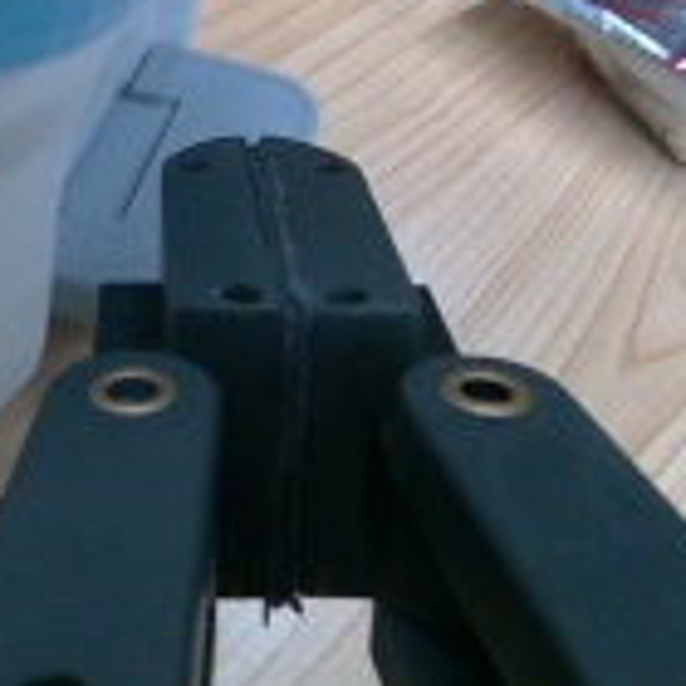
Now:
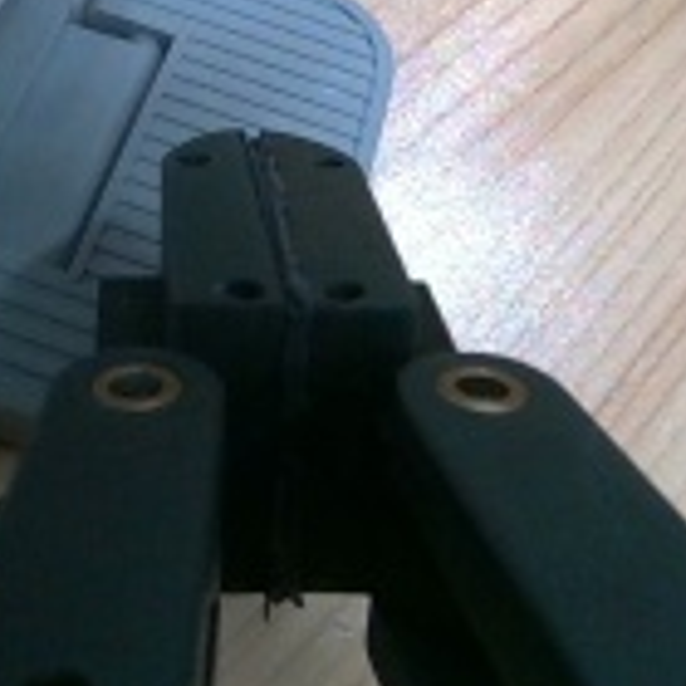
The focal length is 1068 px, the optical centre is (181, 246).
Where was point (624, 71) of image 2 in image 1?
[434, 198]
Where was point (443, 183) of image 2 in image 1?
hidden
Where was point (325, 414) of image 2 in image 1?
on the gripper
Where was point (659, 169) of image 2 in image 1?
[451, 252]
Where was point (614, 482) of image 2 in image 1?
on the gripper
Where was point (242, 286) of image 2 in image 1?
on the gripper
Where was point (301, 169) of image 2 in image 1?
on the gripper
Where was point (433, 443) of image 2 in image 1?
on the gripper
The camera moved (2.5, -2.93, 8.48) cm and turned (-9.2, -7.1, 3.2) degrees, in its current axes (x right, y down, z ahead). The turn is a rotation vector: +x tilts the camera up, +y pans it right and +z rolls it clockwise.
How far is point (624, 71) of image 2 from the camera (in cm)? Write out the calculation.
Same point in image 1: (434, 198)
Lens distortion: small
Without the rotation = (434, 198) rotated by (9.2, 7.1, -3.2) degrees = (578, -1)
Disparity in y = -1 - 71 = -72 px
Pixels from centre = -1 - 246 = -247 px
Depth = (focal length * move down - pixels from centre * move ahead) / disparity = (1068 * (-2.93) - (-247) * 8.48) / (-72) = (-3129.24 - (-2094.56)) / (-72) = -1034.68 / (-72) = 14.4 cm
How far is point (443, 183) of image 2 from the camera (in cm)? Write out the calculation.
Same point in image 1: hidden, so can't triangulate
Estimated depth: about 13.4 cm
